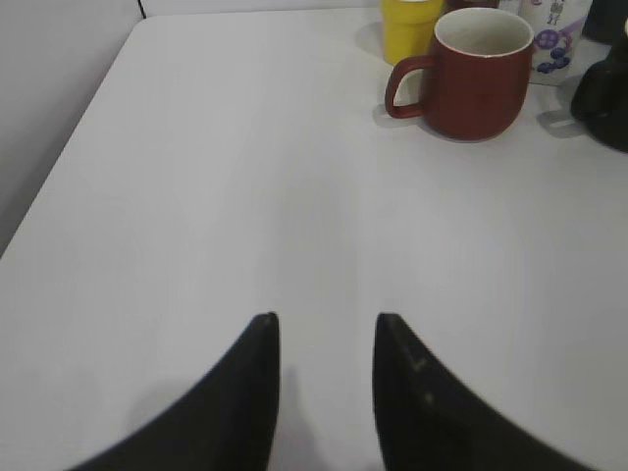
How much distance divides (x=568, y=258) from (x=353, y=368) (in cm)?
17.0

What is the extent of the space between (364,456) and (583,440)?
117 mm

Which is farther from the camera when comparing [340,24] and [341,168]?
[340,24]

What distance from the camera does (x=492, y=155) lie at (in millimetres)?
411

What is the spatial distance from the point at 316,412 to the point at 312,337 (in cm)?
4.7

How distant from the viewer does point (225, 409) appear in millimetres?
76

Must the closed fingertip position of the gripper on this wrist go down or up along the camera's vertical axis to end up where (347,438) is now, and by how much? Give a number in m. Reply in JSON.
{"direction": "down", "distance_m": 0.085}

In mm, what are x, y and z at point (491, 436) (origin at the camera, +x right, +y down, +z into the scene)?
(25, 31, 70)

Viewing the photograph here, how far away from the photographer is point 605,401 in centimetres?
27.1

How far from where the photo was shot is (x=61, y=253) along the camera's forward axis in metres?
0.37

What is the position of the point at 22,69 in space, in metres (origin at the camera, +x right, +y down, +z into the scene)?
(-0.266, -0.137, 0.443)

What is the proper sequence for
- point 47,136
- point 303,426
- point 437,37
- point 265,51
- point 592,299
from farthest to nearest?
1. point 265,51
2. point 47,136
3. point 437,37
4. point 592,299
5. point 303,426

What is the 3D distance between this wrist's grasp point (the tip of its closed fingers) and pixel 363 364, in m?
0.18

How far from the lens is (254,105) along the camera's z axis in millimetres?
481

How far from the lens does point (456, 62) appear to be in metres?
0.37

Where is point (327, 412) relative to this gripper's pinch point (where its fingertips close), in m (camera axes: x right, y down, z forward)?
(0.005, 0.075, 0.157)

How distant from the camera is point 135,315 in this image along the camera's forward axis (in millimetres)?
328

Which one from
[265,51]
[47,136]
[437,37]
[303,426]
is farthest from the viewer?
[265,51]

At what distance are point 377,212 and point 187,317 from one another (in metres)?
0.16

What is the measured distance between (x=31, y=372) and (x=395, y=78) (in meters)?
0.34

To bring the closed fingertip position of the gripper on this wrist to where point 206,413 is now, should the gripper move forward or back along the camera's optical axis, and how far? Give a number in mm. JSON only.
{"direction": "back", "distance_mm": 45}

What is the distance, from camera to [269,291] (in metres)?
0.33

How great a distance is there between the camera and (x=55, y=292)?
1.131 ft

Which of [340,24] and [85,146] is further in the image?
[340,24]

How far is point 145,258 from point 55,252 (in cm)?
7.2

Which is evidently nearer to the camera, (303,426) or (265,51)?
(303,426)

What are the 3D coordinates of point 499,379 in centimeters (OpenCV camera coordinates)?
(10.8, 9.3, 28.4)
